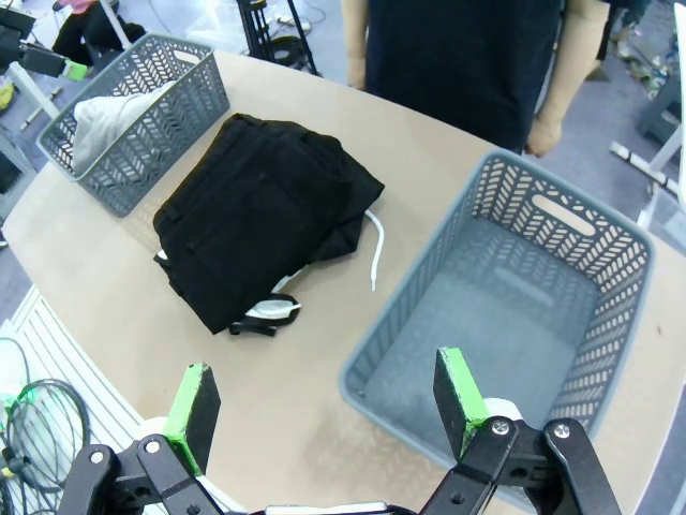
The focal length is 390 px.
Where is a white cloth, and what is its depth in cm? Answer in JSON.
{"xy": [103, 117], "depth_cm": 50.8}
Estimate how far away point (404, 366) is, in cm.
42.7
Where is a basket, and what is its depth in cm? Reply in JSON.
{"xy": [165, 131], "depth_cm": 53.9}
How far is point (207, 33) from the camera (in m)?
2.151
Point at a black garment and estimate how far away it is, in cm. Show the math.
Pixel: (274, 201)
Edge pixels: (181, 295), (336, 140)
Apparent size = sqrt((336 - 181)^2 + (295 - 140)^2) = 219 px
Real size ≈ 26.0 cm
Distance = focal length * real size / apparent size = 390 * 26.0 / 219 = 46.3 cm
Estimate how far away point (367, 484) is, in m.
0.382
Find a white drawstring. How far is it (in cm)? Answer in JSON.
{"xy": [370, 215], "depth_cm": 51.0}
